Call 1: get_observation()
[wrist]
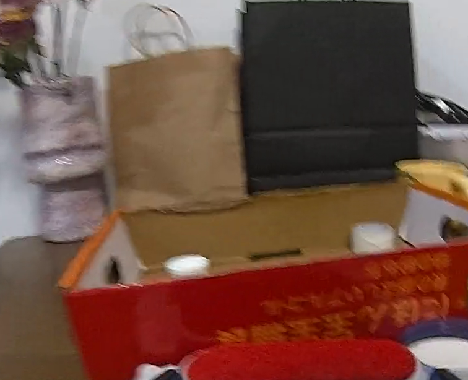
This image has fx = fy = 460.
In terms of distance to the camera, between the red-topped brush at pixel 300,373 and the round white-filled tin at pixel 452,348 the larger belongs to the round white-filled tin.
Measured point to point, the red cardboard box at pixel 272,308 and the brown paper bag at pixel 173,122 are 471 millimetres apart.
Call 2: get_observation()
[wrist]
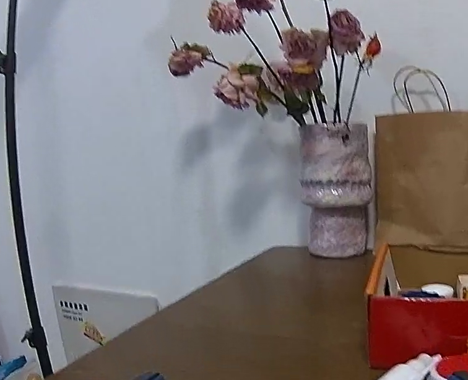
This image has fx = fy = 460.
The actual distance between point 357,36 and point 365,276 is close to 378 millimetres.
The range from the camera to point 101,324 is 1263 millimetres.
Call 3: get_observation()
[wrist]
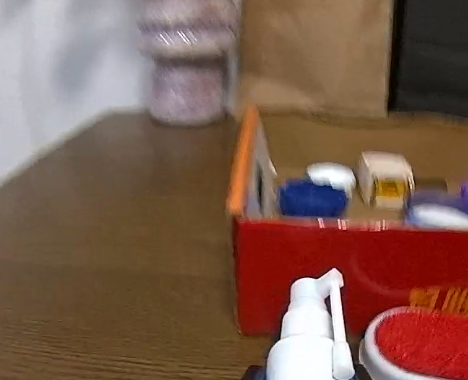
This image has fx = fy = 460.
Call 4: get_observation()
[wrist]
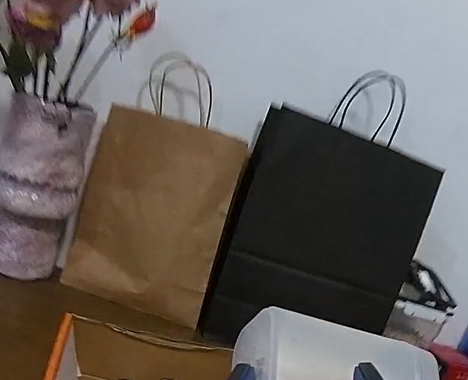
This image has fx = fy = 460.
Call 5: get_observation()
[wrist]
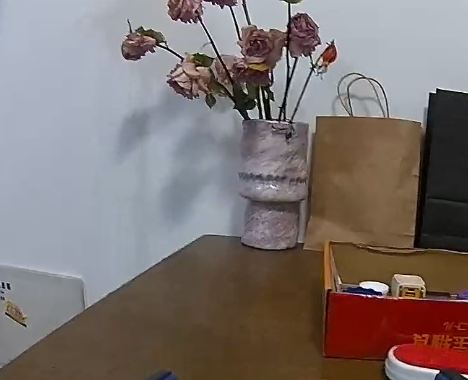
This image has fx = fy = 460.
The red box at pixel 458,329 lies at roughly 398 millimetres from the camera.
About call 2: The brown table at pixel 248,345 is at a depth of 465 millimetres.
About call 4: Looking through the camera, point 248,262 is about 605 millimetres away.
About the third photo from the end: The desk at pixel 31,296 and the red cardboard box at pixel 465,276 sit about 261 millimetres from each other.
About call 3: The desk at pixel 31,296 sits 278 millimetres from the camera.
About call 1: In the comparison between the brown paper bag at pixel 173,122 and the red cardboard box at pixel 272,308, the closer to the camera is the red cardboard box.
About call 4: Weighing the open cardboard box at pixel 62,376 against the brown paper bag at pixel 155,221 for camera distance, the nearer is the open cardboard box.
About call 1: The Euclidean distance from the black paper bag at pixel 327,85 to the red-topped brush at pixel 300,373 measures 500 millimetres.
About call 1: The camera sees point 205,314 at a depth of 265 millimetres.
